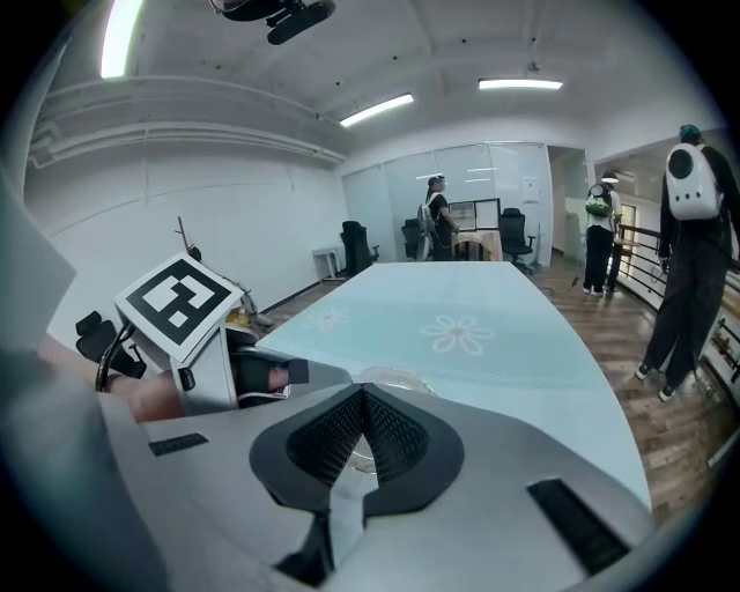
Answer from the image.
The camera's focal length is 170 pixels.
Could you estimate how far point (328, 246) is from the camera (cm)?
351 cm, roughly.
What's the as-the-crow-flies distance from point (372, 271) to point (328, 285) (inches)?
The distance is about 105 in.
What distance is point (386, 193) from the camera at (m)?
The camera is 3.43 m from point (386, 193).
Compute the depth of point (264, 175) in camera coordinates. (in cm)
I'd say 234 cm.
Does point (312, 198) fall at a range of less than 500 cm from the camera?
Yes
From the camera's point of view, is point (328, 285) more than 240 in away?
No
